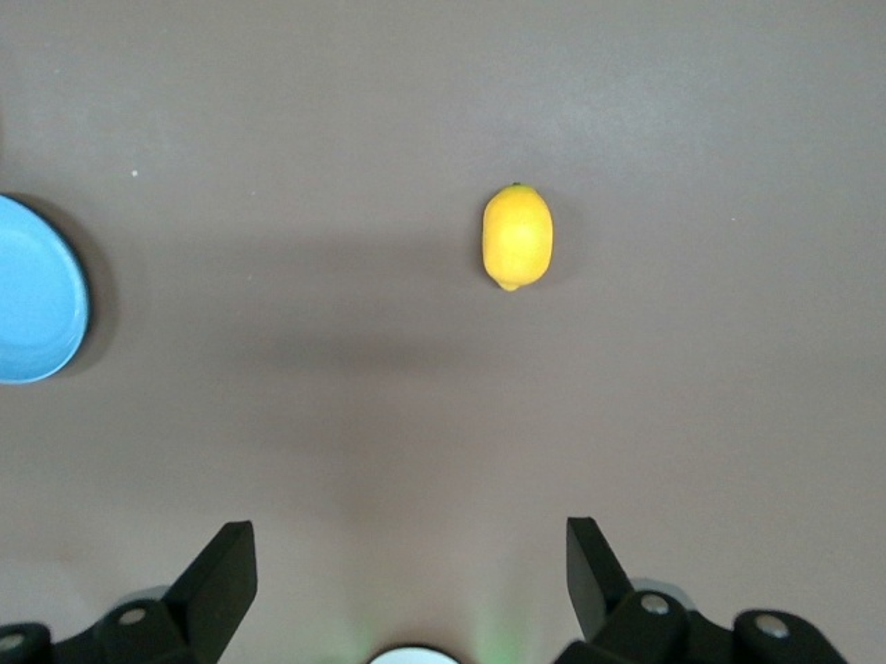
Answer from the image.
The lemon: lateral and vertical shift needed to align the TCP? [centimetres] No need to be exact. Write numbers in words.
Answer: right by seven centimetres / up by twelve centimetres
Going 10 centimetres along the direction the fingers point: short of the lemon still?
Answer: yes
